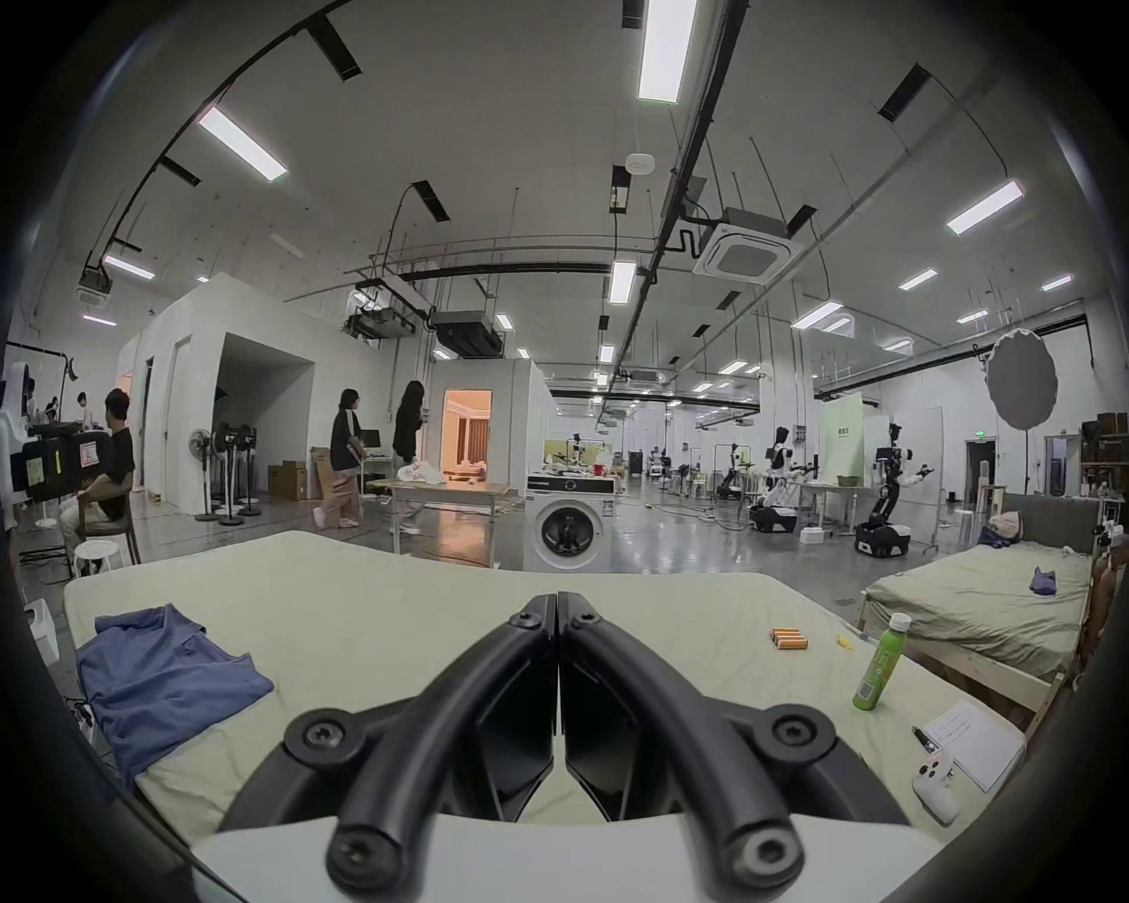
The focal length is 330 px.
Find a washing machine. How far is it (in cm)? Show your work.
Pixel: (570, 512)
Opposite edges: (526, 522), (610, 525)
Size in the image = sqrt((610 - 526)^2 + (525 - 522)^2) = 84 px
Physical size ≈ 57.2 cm
Depth = focal length * physical size / size in the image = 330 * 57.2 / 84 = 224.7 cm
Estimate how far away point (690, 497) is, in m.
8.15
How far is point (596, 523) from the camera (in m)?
2.21
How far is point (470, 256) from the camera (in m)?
6.29
